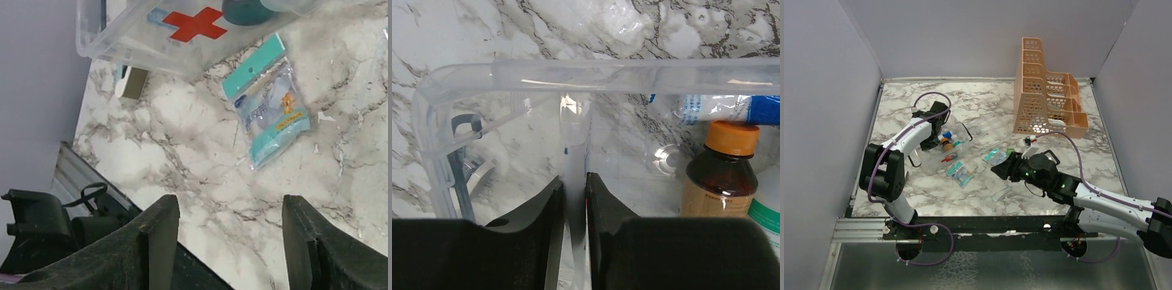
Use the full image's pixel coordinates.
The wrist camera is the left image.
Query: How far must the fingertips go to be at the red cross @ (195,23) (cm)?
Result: 22.2
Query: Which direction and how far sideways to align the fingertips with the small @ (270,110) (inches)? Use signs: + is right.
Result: +1.1
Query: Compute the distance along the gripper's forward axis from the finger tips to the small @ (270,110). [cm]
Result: 15.3
